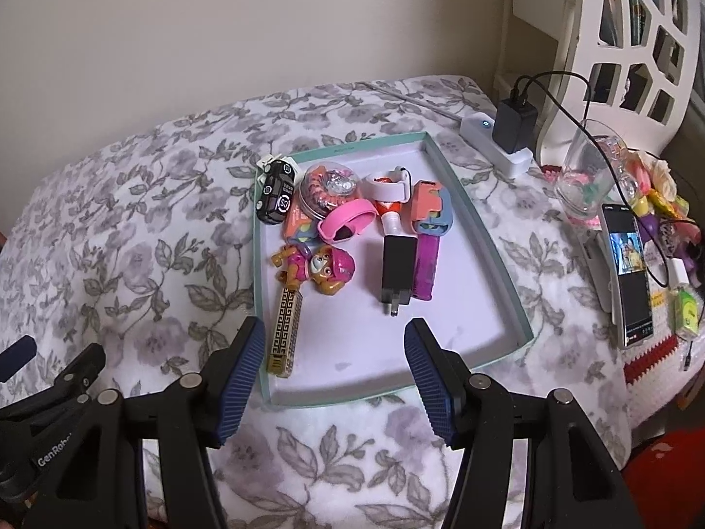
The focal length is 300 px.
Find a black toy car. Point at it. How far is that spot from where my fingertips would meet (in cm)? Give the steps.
Where the fingertips would meet: pixel (334, 326), depth ~ 12.9 cm
Black toy car: pixel (273, 205), depth ~ 31.5 cm
Ahead = object depth - fingertip depth = 31.5 - 12.9 = 18.6 cm
Right of the fingertips ~ -6.3 cm
Down from the fingertips ~ -7.8 cm
Total distance = sqrt(ahead**2 + right**2 + down**2) = sqrt(18.6**2 + (-6.3)**2 + (-7.8)**2) = 21.1 cm
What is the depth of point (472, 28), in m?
0.447
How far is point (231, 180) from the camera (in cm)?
40.7
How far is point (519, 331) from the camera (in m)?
0.225
